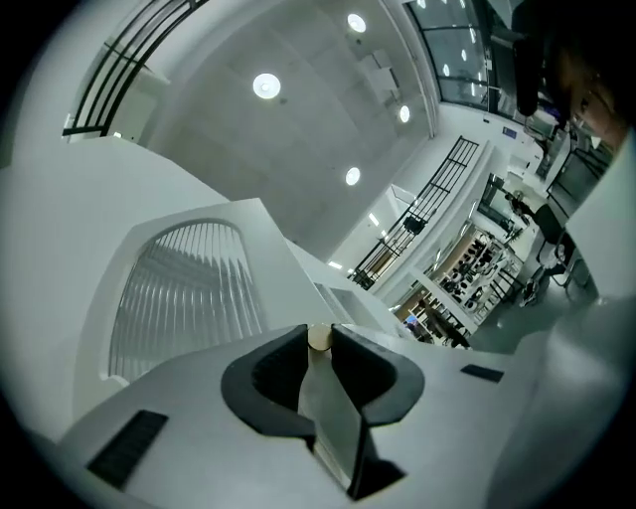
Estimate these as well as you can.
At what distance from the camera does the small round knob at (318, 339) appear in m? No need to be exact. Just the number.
0.1

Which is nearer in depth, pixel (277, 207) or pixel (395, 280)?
pixel (395, 280)

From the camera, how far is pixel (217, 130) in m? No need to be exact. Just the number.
2.9

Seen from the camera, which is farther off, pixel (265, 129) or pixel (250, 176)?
pixel (250, 176)

